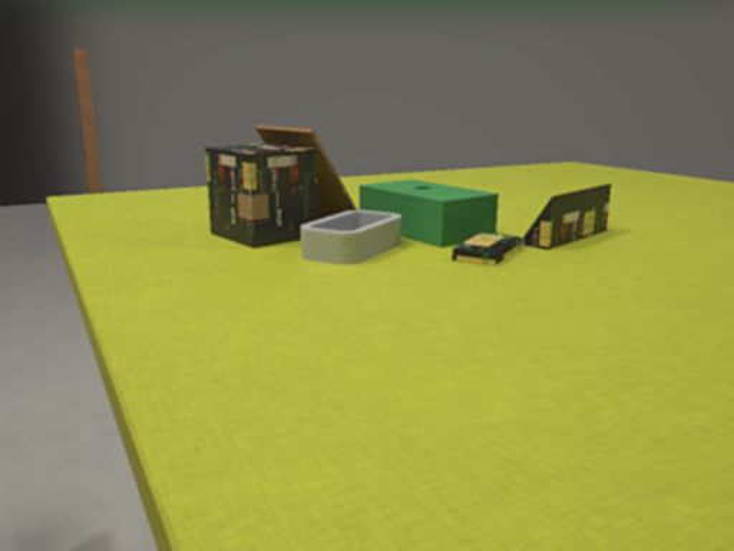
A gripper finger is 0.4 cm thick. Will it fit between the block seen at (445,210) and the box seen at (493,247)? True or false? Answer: True.
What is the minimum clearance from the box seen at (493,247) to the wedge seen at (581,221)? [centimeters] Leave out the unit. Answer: 1.0
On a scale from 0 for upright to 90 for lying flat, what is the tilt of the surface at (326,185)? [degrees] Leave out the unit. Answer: 33
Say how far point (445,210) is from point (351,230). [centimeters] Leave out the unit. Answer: 9.6
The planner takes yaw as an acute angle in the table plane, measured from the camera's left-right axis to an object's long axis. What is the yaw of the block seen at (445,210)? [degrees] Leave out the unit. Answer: 53
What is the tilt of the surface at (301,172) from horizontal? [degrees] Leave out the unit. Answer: 90
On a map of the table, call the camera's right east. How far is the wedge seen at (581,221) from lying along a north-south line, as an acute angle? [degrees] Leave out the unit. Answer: 45
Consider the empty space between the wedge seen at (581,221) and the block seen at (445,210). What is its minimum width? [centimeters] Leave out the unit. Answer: 3.1
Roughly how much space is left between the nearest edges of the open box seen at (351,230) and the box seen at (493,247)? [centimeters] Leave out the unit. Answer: 6.5
